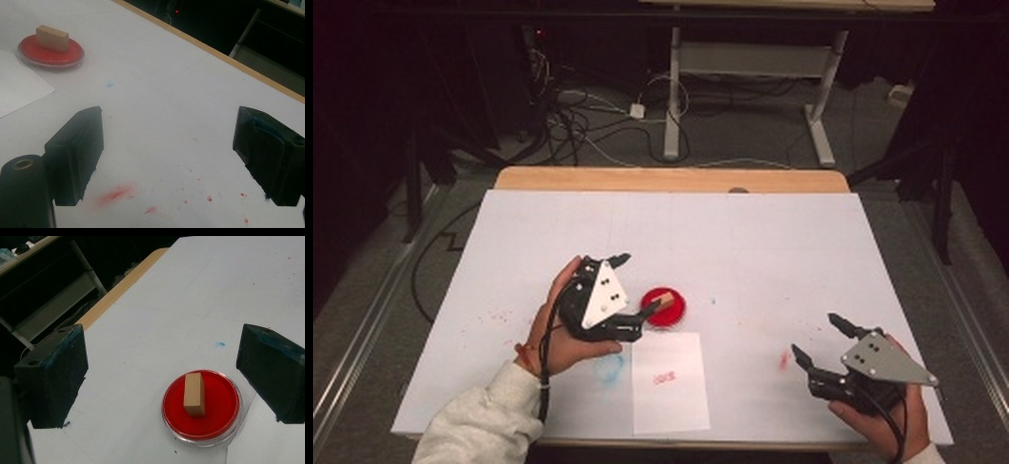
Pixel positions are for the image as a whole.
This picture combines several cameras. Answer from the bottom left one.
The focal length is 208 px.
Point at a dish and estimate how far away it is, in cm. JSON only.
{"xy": [216, 413], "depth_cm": 19.1}
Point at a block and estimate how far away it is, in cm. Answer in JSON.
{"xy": [194, 394], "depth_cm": 18.5}
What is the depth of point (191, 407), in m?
0.18
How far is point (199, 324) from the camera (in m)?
0.30
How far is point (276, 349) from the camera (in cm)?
7.9
